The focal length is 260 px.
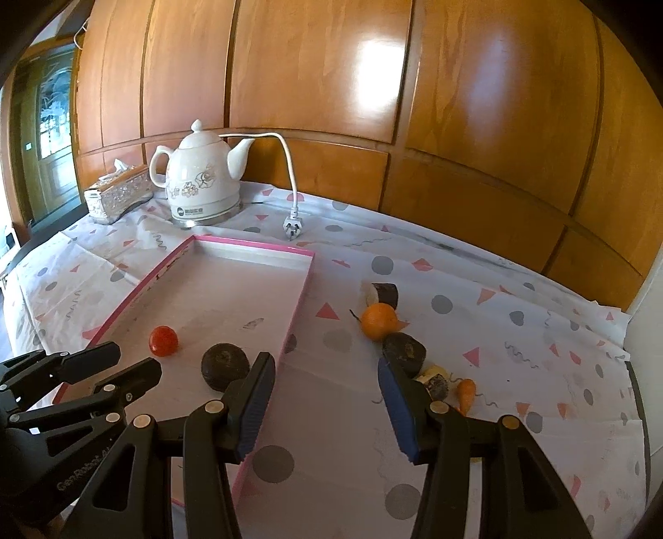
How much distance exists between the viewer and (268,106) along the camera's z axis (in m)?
0.415

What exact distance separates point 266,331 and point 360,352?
0.097 m

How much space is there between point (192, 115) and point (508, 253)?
0.800 m

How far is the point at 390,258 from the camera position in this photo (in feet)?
1.148

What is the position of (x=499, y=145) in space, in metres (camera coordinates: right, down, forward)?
(0.301, -0.250, 0.314)

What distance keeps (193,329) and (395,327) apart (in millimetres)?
211

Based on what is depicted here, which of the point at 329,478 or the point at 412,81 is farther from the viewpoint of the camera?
the point at 412,81

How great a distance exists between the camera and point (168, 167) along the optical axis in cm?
37.1

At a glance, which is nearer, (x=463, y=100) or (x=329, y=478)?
(x=329, y=478)

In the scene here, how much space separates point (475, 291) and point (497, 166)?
23.8 cm

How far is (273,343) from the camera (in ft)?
0.787

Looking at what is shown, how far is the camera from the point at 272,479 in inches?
5.68

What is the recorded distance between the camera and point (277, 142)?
1.502 ft

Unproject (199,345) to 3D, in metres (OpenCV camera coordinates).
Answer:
(-0.124, 0.055, 0.225)

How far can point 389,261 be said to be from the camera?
13.76 inches

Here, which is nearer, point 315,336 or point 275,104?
point 315,336

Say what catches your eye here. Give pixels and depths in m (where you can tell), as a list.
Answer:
- dark round fruit (225,366): 0.188 m
- small carrot (466,391): 0.203 m
- red tomato (164,341): 0.197 m
- pink-rimmed tray (301,280)
- white kettle (203,183): 0.376 m
- silver tissue box (118,194): 0.426 m

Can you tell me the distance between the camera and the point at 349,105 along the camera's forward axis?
37.3 centimetres
